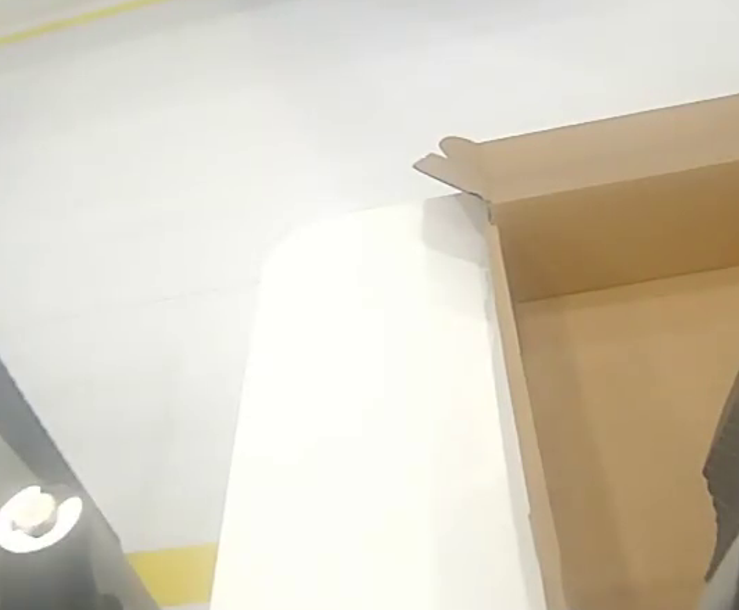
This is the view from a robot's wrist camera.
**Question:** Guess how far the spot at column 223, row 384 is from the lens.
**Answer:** The spot at column 223, row 384 appears at a camera distance of 1.4 metres.

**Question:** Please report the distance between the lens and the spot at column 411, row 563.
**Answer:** From the lens, the spot at column 411, row 563 is about 0.3 metres away.

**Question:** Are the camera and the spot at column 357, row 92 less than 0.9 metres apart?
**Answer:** No.

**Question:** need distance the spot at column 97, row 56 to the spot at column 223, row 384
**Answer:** The spot at column 97, row 56 and the spot at column 223, row 384 are 1.8 metres apart.

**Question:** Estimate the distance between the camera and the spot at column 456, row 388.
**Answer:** The spot at column 456, row 388 lies at roughly 0.4 metres from the camera.

